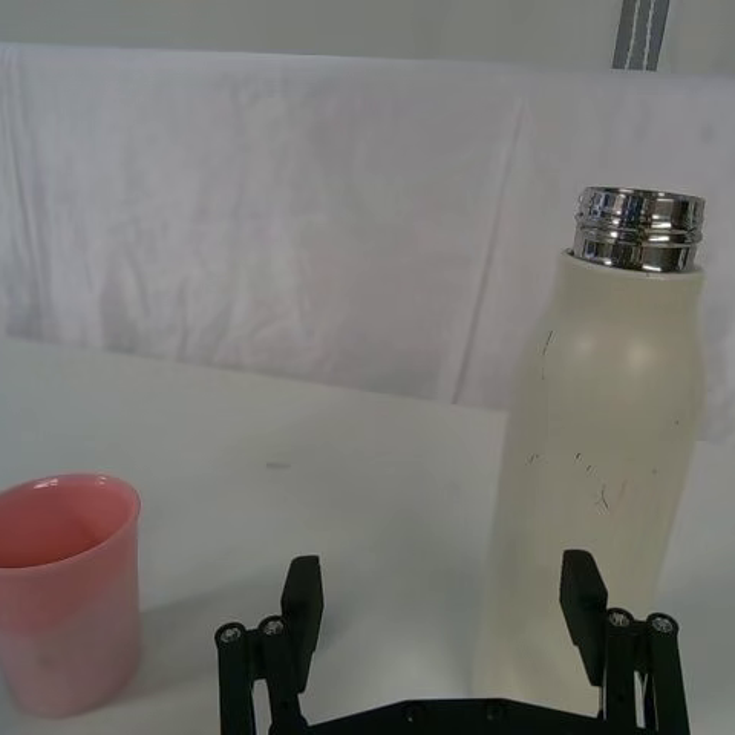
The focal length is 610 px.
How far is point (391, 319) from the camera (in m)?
0.647
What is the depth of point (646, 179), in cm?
54.4
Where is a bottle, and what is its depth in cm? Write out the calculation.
Pixel: (608, 389)
Endpoints: (508, 429), (686, 467)
Span in the image = √((686 − 508)² + (467 − 429)²) = 182 px
True span ≈ 6.3 cm
Depth = focal length × true span ÷ span in the image = 610 × 6.3 ÷ 182 = 21.1 cm
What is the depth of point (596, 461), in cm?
20.2
